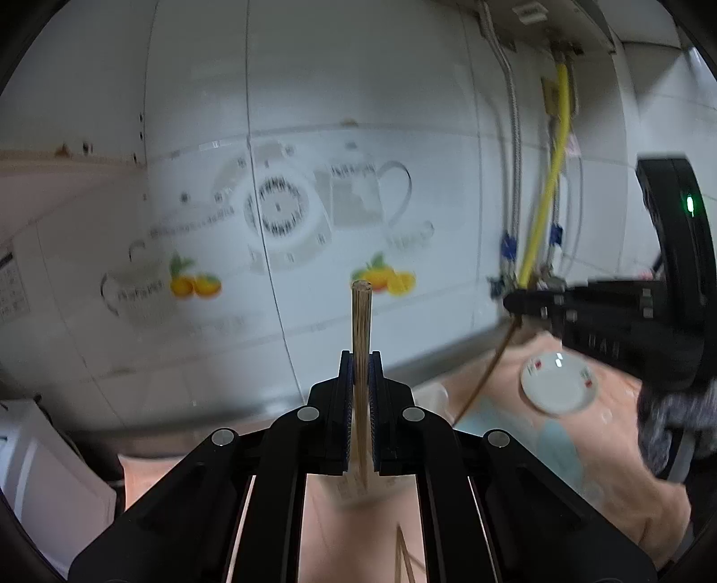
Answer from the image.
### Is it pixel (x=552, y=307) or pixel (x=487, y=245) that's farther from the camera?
The more distant is pixel (x=487, y=245).

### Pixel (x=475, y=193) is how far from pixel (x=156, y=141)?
roughly 17.3 inches

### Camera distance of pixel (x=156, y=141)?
Roughly 8.1 inches from the viewpoint.

